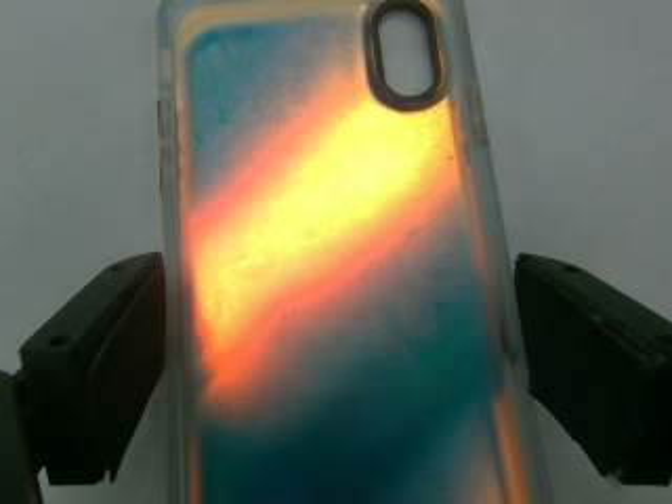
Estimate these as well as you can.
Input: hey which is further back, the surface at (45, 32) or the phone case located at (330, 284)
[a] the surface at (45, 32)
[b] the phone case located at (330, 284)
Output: a
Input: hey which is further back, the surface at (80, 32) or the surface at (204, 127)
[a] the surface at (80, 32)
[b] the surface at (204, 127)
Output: a
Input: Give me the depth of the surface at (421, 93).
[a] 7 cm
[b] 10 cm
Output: b
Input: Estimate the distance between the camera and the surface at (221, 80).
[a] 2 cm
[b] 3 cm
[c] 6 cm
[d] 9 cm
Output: d
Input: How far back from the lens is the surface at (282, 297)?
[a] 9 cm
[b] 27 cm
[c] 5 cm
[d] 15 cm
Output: a
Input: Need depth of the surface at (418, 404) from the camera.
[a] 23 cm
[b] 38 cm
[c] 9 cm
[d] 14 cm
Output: c
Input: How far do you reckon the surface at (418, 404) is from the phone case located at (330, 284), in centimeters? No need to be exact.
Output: 3 cm.
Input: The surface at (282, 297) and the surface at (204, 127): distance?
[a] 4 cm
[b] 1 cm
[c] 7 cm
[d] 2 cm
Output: a
